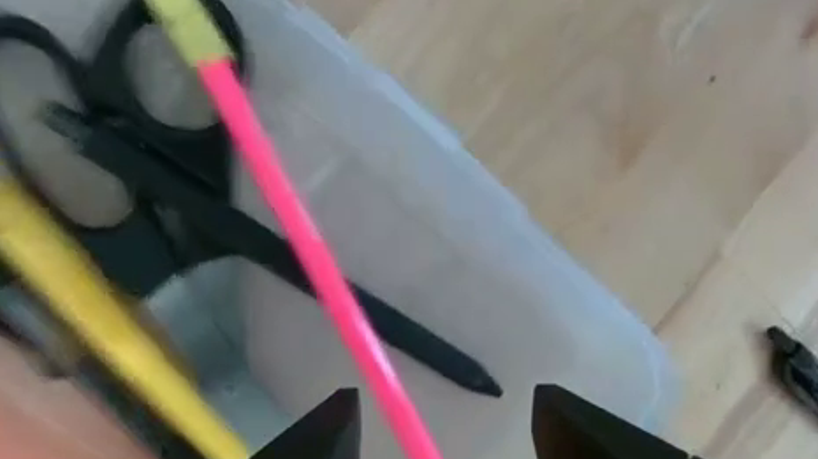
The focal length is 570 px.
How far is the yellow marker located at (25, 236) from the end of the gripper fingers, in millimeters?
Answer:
109 millimeters
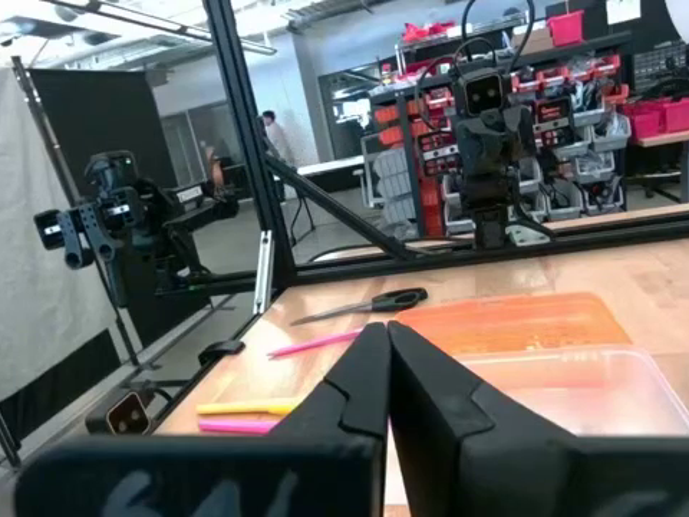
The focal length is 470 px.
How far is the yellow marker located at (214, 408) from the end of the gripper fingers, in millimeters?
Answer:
408 millimeters
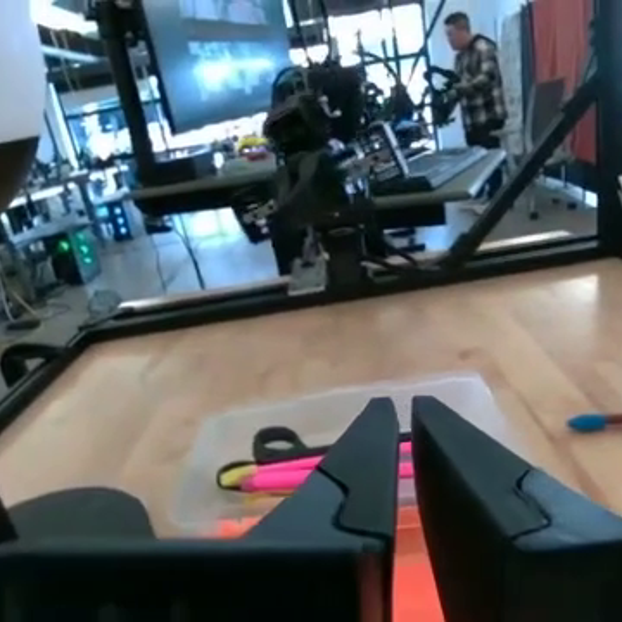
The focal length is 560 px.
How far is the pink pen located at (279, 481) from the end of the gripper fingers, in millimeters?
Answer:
275 millimeters
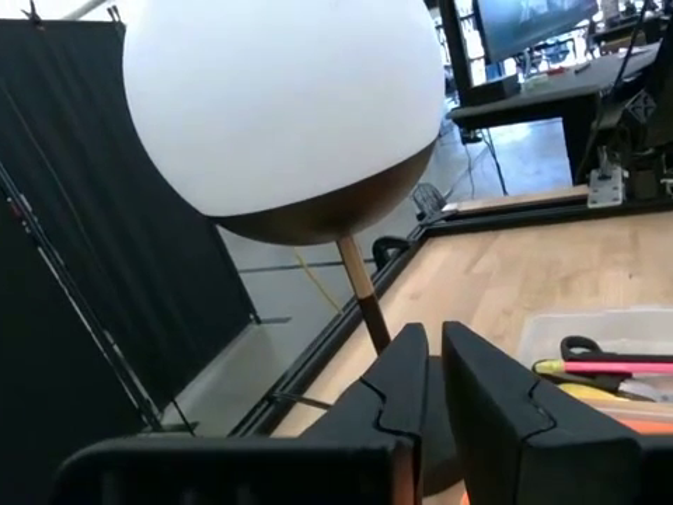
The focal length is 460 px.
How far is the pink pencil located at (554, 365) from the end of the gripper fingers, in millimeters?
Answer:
340 millimeters
